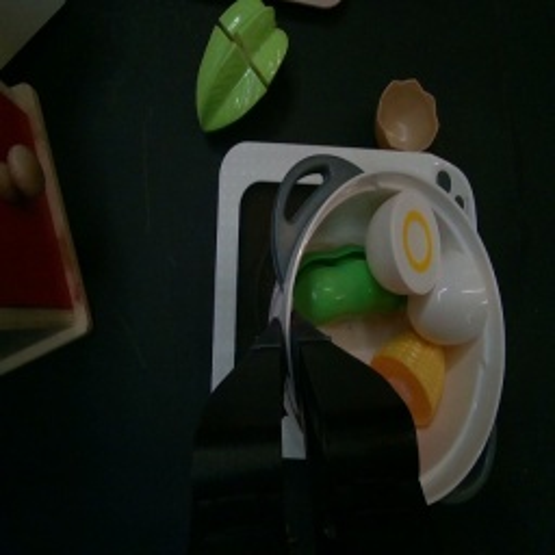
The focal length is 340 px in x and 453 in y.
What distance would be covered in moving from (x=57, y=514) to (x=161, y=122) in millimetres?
203

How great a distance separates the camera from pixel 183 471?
0.219 meters

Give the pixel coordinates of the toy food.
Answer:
(412, 241)

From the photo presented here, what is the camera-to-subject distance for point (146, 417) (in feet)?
0.720

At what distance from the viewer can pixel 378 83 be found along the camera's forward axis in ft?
0.775

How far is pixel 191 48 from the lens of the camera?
235 mm

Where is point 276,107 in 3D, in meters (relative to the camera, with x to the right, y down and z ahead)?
(-0.002, -0.089, 0.233)

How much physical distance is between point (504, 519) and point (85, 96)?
0.350 m

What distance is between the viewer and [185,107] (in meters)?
0.230

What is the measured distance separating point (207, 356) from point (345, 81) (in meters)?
0.170

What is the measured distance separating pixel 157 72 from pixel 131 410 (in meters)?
0.172

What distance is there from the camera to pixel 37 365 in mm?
219

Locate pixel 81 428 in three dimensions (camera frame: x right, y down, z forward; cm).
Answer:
(-12.8, 7.2, 21.8)

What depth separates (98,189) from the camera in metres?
0.225

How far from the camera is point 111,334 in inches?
8.70
